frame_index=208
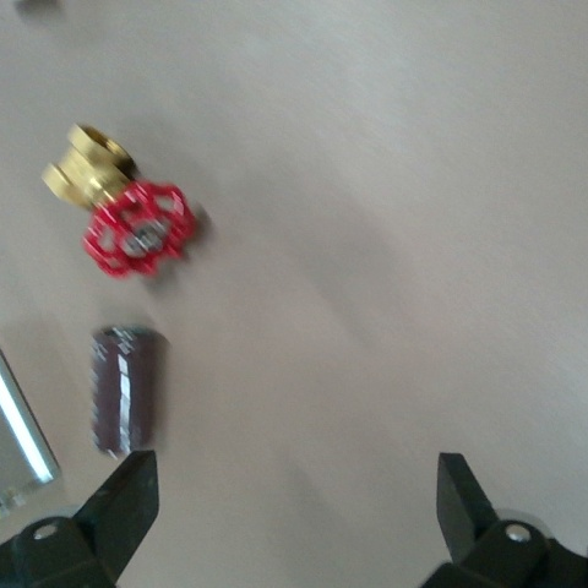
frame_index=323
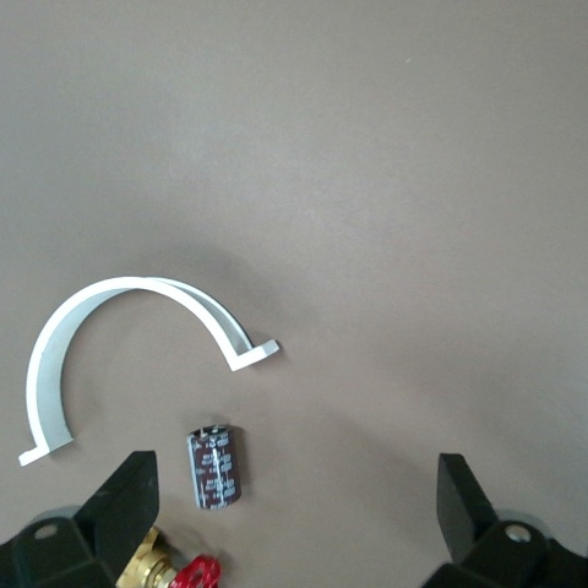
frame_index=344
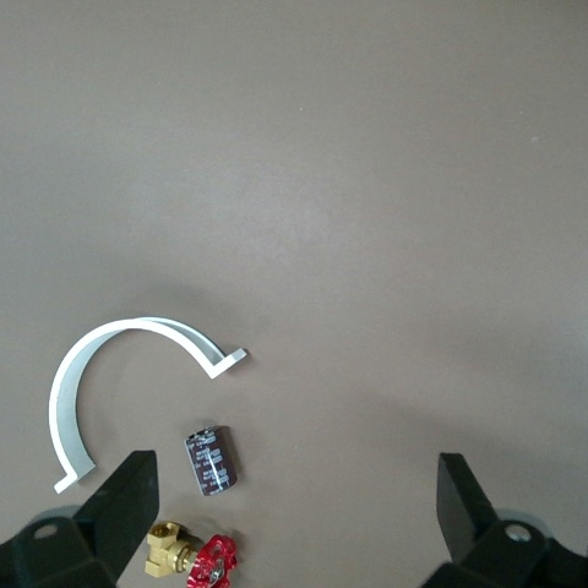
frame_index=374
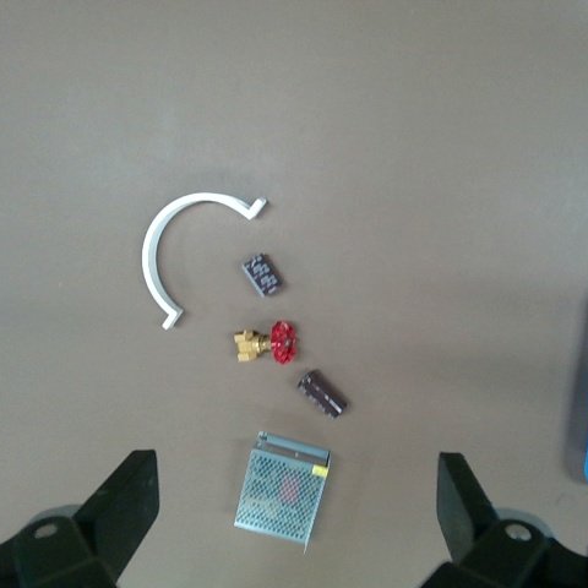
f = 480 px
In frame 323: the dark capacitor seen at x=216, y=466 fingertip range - 156mm
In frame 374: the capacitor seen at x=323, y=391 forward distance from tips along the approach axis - 420mm
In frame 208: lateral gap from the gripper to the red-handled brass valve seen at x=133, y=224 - Left 74mm
